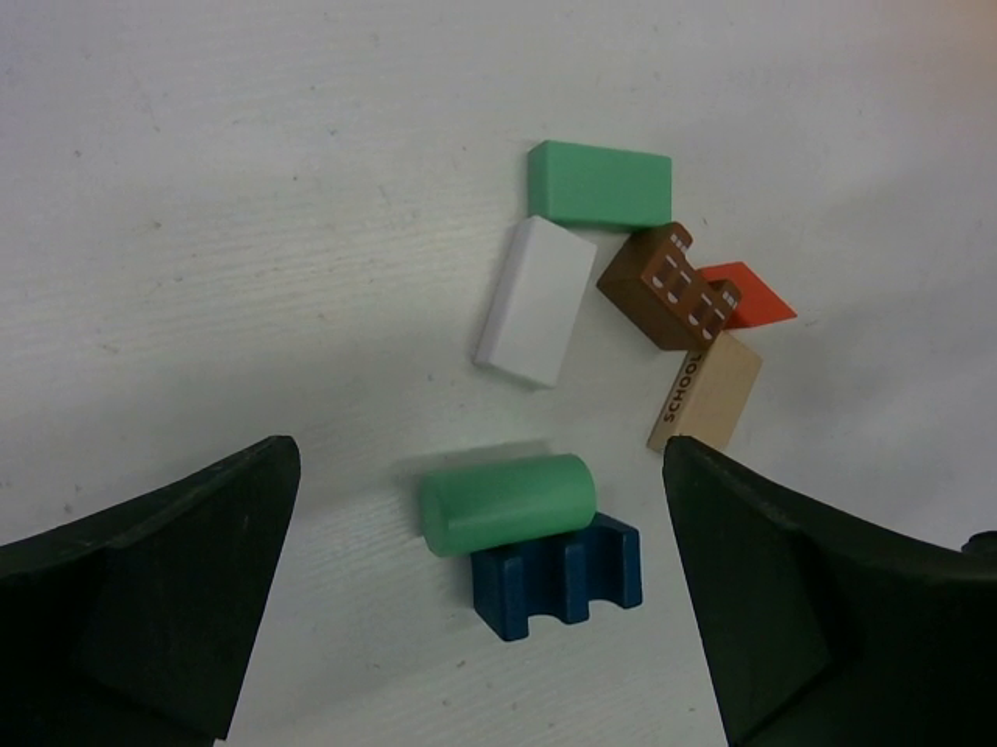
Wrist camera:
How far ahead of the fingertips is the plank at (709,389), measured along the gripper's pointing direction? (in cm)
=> 9.6
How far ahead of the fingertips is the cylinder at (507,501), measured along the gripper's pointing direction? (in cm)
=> 2.8
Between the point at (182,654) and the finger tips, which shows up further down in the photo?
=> the point at (182,654)
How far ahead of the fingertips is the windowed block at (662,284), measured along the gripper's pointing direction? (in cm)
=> 10.1
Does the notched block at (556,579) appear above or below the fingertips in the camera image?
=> below
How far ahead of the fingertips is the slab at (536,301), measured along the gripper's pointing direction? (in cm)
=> 9.5
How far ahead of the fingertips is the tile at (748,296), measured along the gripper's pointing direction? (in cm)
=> 12.3
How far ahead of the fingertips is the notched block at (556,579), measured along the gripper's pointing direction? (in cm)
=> 1.2
